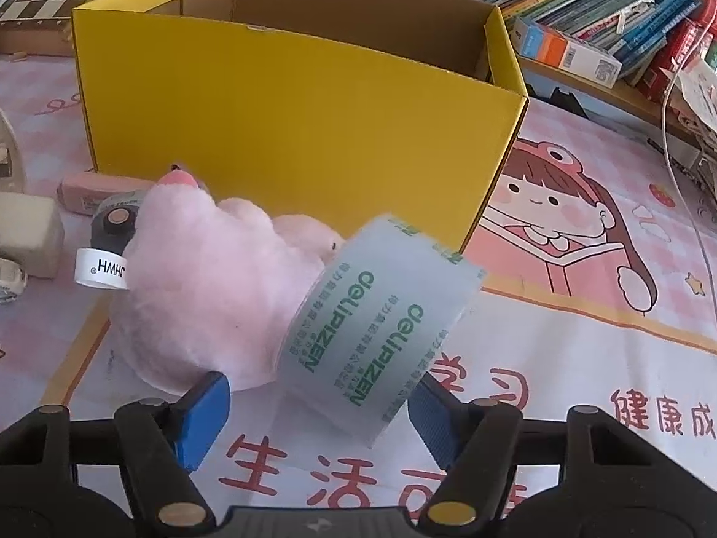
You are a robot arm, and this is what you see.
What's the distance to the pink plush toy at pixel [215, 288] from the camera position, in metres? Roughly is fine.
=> approximately 0.14 metres
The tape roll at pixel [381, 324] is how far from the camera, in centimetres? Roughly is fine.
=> approximately 14 centimetres
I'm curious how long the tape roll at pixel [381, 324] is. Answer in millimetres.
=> approximately 73 millimetres
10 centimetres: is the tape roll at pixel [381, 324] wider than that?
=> no
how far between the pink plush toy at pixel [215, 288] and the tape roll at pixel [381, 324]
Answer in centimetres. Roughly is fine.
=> approximately 5 centimetres
